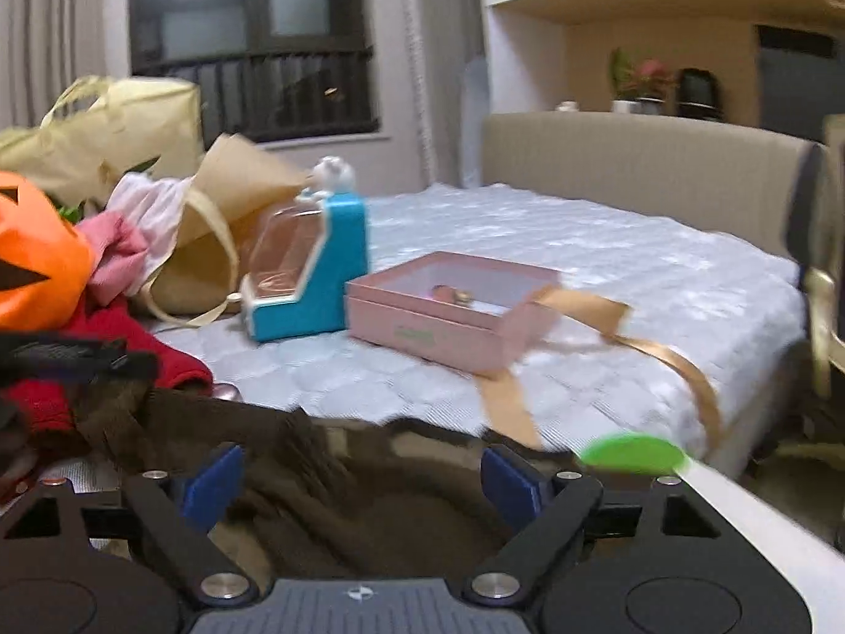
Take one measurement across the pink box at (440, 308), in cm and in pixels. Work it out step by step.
Physical size ≈ 24.5 cm
Endpoints: (346, 293), (551, 327)
Size in pixels = √((551 − 346)² + (327 − 293)²) = 208 px
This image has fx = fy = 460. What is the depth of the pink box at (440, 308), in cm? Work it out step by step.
Depth = focal length × physical size / size in pixels = 460 × 24.5 / 208 = 54.2 cm
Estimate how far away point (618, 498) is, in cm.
8.0
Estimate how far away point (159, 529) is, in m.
0.07
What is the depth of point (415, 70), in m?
2.26
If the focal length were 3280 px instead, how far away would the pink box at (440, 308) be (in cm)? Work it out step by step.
Depth = focal length × physical size / size in pixels = 3280 × 24.5 / 208 = 386.3 cm
